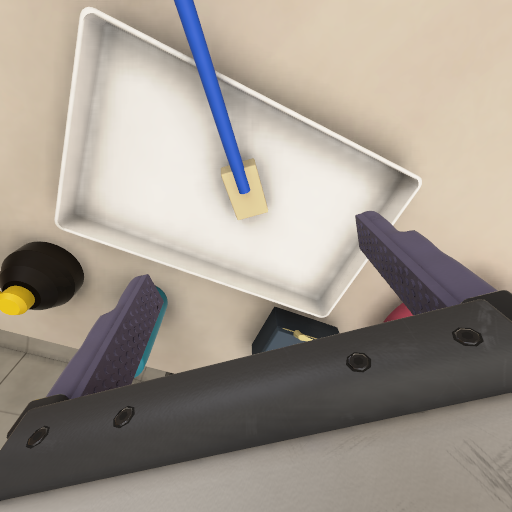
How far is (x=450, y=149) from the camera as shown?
14.95 inches

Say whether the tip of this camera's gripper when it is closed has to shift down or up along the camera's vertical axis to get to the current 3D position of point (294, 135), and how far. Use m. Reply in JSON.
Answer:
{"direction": "up", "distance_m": 0.154}

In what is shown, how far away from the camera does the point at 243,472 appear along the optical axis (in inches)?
1.76

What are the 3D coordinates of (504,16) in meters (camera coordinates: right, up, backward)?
(0.272, 0.262, -0.314)

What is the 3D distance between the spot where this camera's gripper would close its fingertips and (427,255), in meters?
0.081

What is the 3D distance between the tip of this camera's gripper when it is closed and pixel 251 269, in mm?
301

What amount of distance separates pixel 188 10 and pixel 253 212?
8.35 inches

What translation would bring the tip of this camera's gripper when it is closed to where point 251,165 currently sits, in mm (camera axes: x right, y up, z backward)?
(-4, 110, -188)

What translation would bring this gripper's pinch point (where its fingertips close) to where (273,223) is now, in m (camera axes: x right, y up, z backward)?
(0.027, 0.050, -0.263)

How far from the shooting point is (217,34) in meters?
0.312

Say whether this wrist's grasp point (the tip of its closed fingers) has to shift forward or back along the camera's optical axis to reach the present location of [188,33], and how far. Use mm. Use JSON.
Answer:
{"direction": "forward", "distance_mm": 102}

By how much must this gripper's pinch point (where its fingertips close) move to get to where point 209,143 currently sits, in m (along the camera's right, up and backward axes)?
(-0.057, 0.144, -0.208)

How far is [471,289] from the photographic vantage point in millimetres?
80

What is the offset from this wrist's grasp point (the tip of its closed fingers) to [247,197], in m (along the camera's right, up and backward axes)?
(-0.009, 0.078, -0.214)

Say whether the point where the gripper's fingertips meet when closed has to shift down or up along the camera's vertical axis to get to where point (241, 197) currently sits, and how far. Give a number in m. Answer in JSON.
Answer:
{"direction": "up", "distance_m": 0.077}

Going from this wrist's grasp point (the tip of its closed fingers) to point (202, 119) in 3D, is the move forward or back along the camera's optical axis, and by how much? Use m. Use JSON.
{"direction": "forward", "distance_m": 0.194}

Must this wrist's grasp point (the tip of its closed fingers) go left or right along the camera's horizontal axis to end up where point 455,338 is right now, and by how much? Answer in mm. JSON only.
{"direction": "right", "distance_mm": 40}

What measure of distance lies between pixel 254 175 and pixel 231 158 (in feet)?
0.120

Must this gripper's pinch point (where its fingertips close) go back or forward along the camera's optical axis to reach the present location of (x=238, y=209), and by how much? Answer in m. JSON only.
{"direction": "forward", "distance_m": 0.225}
